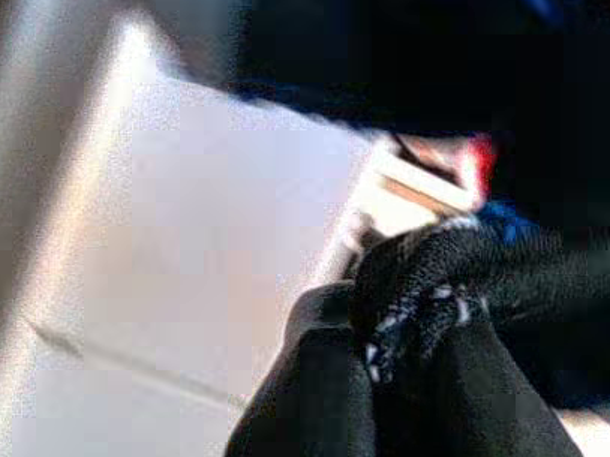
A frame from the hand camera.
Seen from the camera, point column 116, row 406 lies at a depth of 32.1 cm.
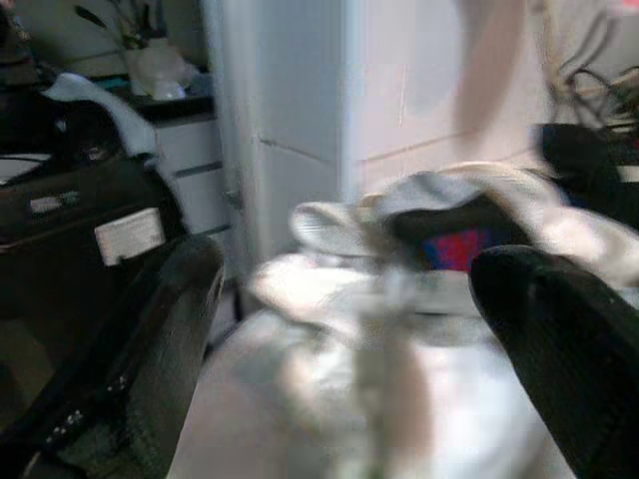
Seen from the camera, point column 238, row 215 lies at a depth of 46.5 cm.
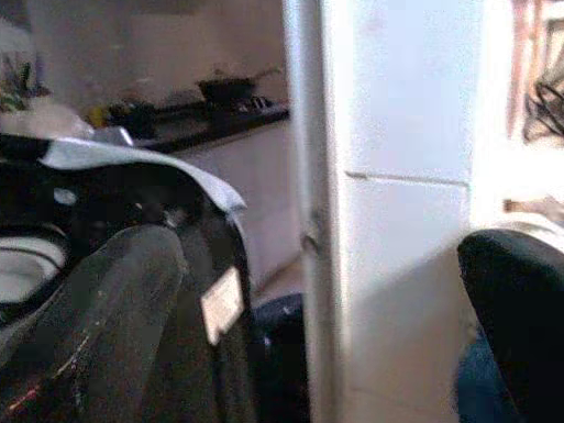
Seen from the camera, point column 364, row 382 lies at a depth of 53.0 cm.
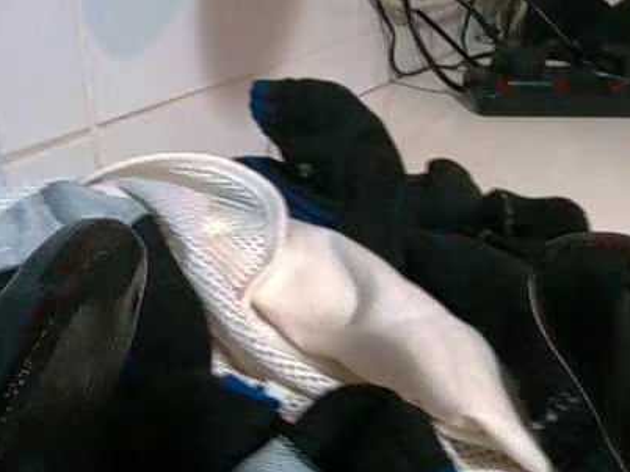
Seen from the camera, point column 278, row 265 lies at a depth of 18.6 cm.
